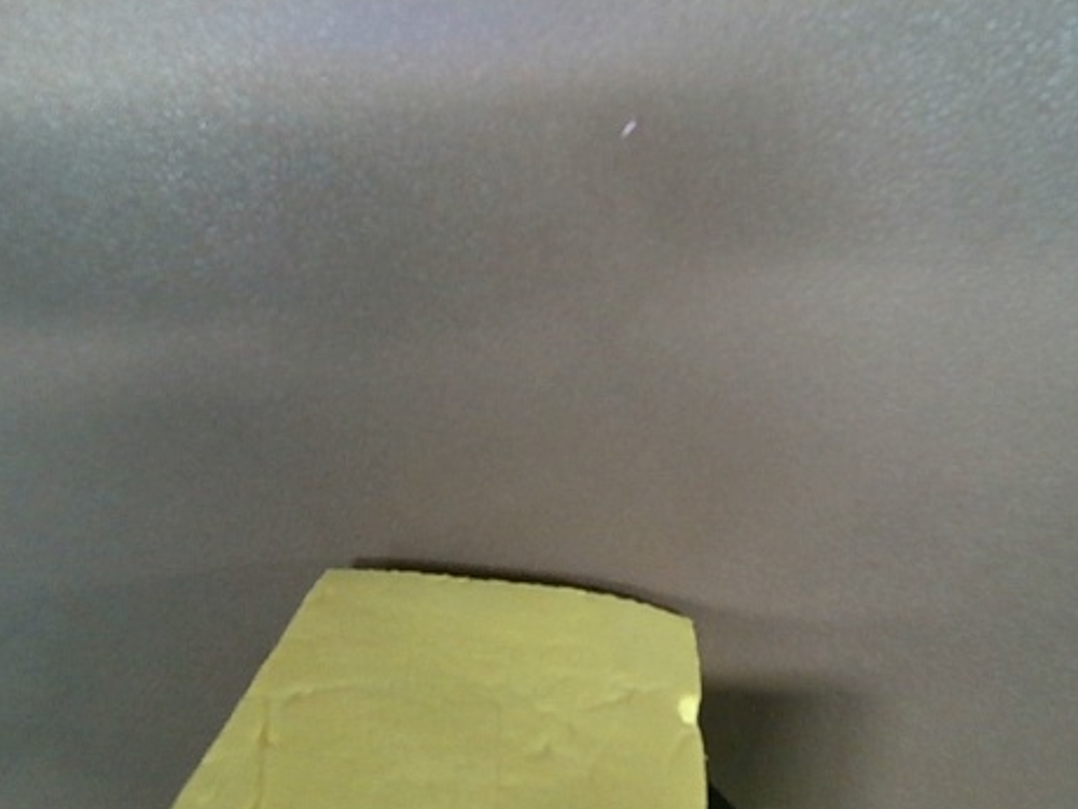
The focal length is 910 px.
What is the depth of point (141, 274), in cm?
13.9
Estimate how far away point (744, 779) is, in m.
0.13
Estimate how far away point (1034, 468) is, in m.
0.13
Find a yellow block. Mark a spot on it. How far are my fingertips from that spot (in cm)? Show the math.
Where the fingertips would meet: pixel (486, 747), depth ≈ 16.4 cm
Yellow block: pixel (454, 777), depth ≈ 10.8 cm
Forward = object depth − fingertip depth = 10.8 − 16.4 = -5.6 cm
Right of the fingertips ≈ 0.0 cm
Down from the fingertips ≈ -1.7 cm
Distance = √(forward² + right² + down²) = √((-5.6)² + 0.0² + (-1.7)²) = 5.9 cm
